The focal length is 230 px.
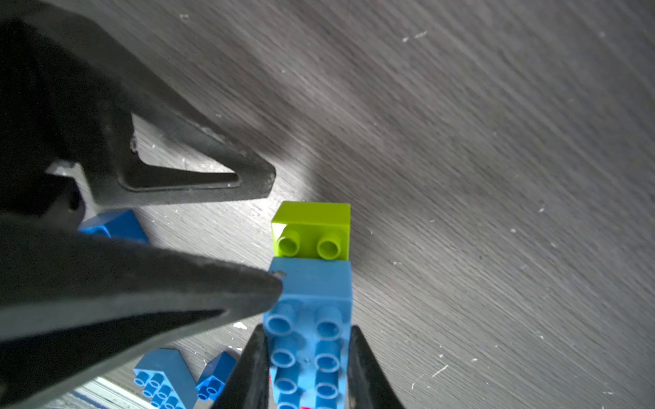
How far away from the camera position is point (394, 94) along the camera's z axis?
10.0 centimetres

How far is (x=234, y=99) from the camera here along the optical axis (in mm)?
111

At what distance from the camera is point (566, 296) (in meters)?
0.127

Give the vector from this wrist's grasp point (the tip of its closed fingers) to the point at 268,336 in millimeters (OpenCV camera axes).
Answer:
(-18, -9, -16)

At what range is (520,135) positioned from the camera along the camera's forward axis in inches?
3.89

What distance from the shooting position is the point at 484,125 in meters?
0.099

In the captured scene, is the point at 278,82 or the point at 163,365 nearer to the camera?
the point at 278,82

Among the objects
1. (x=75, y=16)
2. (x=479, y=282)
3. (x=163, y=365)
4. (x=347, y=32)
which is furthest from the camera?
(x=163, y=365)

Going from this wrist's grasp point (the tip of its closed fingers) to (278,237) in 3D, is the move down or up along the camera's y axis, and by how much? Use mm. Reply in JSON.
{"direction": "up", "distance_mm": 39}

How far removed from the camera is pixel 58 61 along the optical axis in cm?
6.1

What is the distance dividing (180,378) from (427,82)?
0.919 ft

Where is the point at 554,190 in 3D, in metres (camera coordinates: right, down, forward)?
(0.108, -0.007, 0.106)

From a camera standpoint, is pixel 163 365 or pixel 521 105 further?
pixel 163 365

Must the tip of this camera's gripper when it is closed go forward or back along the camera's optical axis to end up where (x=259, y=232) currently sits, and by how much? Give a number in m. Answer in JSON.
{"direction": "forward", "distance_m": 0.045}

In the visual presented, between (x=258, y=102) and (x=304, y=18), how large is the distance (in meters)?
0.038

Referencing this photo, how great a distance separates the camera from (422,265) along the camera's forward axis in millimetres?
133

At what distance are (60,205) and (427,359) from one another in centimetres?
21.3

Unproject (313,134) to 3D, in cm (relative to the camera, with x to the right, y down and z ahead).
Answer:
(-0.3, -3.2, 11.2)

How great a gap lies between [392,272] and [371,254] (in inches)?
0.67

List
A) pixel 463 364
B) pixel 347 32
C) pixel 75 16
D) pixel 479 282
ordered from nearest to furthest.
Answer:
pixel 75 16
pixel 347 32
pixel 479 282
pixel 463 364

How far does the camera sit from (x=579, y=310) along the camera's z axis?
0.129 m

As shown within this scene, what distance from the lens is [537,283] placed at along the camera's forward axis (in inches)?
4.96

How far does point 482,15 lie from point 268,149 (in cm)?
10.1

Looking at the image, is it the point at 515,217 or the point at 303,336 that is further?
the point at 515,217

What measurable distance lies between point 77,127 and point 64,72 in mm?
16

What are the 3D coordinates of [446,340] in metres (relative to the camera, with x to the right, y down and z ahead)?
(0.085, 0.084, 0.153)

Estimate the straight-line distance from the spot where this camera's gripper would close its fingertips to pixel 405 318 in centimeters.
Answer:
8.0
